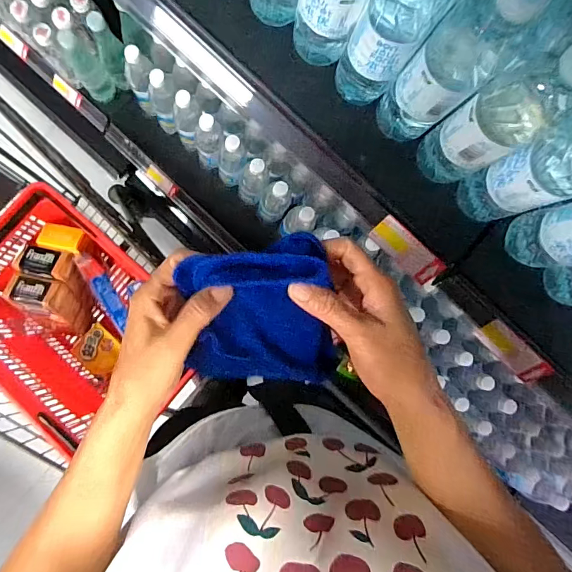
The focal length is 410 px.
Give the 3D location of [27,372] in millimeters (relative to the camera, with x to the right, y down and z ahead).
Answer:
(-509, 170, 777)

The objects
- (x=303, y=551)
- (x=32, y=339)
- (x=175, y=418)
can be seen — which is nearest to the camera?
(x=303, y=551)

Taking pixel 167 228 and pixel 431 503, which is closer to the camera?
pixel 431 503

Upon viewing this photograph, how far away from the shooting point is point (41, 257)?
78.4cm

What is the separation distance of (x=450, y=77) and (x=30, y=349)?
89.0 cm

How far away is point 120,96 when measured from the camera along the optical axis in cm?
97.9

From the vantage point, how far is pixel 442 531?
324 mm

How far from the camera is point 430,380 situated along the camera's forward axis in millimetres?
314

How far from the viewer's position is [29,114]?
1374 millimetres

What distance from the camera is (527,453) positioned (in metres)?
0.927

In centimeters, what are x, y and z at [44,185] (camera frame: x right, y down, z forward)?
(-46.6, -19.4, 75.8)

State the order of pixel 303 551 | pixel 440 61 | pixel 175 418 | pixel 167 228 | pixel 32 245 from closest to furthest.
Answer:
pixel 303 551, pixel 440 61, pixel 175 418, pixel 32 245, pixel 167 228

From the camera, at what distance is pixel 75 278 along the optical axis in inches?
32.83

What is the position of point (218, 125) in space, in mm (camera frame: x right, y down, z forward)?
(-148, -344, 868)

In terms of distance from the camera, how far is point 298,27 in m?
0.461

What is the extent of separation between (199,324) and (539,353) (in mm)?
423

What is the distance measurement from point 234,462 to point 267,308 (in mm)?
166

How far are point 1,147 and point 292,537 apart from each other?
33.89 inches

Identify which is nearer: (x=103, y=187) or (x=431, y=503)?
(x=431, y=503)

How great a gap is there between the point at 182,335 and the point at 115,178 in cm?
116.3

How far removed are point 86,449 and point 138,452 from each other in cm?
4.1

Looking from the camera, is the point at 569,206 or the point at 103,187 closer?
the point at 569,206

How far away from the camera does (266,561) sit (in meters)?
0.283
